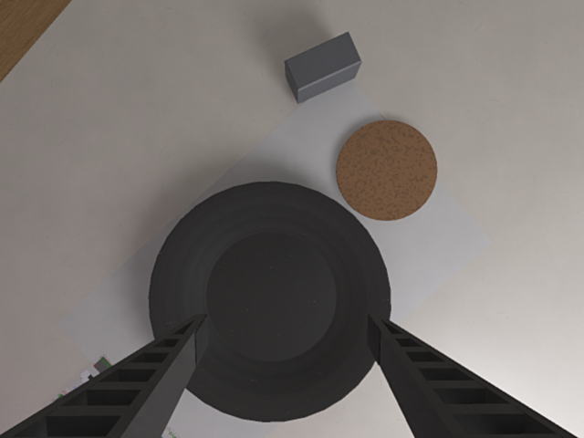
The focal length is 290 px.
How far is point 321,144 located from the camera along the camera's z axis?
297 mm

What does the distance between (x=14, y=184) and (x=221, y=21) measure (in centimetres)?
26.9

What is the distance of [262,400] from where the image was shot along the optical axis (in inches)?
11.29

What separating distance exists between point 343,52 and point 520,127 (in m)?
0.194

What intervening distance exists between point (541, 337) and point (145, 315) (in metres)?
0.406

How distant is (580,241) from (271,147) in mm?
326

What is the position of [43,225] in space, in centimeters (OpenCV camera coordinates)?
(-25.6, 0.7, 30.2)

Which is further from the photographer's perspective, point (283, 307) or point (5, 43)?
point (5, 43)

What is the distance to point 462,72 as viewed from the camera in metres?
0.293

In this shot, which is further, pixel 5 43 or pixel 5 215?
pixel 5 43

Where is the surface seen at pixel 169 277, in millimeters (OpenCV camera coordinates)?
(-118, 57, 284)

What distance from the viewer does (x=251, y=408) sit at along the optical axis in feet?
0.930

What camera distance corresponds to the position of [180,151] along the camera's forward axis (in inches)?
11.76

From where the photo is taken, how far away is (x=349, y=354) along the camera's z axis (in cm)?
28.6

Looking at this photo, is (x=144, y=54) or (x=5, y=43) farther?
(x=5, y=43)

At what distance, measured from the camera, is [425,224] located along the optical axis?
0.977 feet

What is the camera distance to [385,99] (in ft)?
0.968
